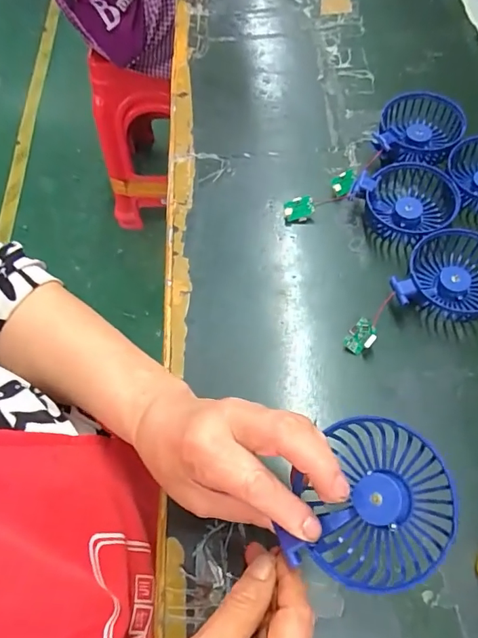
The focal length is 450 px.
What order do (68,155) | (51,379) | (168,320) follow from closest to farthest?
(51,379), (168,320), (68,155)

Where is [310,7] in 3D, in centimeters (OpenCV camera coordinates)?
(10.0, -42.7, 64.5)

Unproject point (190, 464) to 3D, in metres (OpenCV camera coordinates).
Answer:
(-0.027, 0.083, 0.253)

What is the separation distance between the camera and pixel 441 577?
1.001ft

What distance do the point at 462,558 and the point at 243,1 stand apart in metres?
0.73

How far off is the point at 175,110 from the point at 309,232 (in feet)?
0.80

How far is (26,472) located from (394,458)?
21.4cm

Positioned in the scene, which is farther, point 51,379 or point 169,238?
point 169,238

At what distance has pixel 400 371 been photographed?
0.39 metres

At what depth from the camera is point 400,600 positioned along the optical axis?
305mm

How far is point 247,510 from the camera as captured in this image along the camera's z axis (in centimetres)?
26.5

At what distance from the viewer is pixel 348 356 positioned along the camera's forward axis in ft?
1.32

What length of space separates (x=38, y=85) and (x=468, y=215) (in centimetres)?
176.9

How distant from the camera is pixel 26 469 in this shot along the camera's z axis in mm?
261

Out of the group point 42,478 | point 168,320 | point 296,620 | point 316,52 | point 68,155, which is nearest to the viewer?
point 296,620

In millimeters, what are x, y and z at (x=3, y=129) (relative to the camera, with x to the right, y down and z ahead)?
(-801, -641, 1642)

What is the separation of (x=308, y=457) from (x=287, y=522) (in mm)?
39

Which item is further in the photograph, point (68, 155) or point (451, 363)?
point (68, 155)

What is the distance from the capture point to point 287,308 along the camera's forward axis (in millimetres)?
430

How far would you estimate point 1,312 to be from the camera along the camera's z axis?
336 millimetres

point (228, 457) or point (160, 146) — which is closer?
point (228, 457)

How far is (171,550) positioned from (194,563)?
2.0cm

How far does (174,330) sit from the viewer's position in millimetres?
429
